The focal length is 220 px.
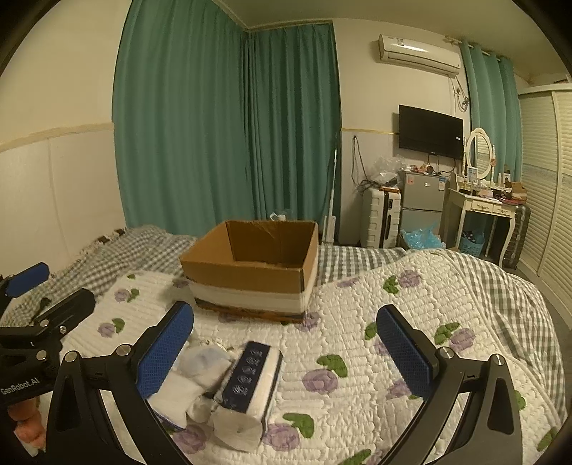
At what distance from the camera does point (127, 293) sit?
0.407m

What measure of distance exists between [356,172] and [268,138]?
93.3 centimetres

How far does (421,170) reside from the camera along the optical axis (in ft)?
5.195

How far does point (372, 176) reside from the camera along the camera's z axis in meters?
1.730

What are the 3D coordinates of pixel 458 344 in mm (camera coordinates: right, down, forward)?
(250, 151, 217)

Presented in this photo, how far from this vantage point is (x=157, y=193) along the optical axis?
1043mm

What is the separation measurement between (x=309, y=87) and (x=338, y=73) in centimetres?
33.1

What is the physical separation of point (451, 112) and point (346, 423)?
98.84 inches

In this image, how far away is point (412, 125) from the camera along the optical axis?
5.232ft

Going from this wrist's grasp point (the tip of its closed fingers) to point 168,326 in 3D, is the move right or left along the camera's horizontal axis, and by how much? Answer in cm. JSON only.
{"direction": "left", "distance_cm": 5.0}

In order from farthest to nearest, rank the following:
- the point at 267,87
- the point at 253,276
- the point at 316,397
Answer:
1. the point at 267,87
2. the point at 253,276
3. the point at 316,397

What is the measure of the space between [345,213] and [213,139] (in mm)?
1404

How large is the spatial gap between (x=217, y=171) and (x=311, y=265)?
1.456m

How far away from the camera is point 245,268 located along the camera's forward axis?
323mm

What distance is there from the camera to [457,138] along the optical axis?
1.485 m

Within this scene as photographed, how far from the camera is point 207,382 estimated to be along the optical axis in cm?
20.0

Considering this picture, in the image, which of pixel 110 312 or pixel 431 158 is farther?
pixel 431 158

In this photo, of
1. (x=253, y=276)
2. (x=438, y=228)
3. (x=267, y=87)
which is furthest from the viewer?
(x=267, y=87)

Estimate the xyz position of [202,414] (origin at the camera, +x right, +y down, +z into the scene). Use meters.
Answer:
(-0.095, 0.200, 0.181)

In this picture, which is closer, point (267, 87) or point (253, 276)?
point (253, 276)

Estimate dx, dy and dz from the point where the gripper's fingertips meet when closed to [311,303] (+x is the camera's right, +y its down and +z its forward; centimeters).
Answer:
(4.7, 8.0, 26.3)

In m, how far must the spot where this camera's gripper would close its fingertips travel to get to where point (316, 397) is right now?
0.205

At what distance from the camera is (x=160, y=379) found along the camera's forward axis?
0.063 m

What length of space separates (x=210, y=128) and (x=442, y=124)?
2.064 m

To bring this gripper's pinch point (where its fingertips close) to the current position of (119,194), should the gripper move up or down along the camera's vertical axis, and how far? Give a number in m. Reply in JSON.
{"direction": "up", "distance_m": 0.231}

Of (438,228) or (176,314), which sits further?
(438,228)

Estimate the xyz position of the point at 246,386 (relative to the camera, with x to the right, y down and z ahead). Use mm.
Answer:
(-37, 138, 174)
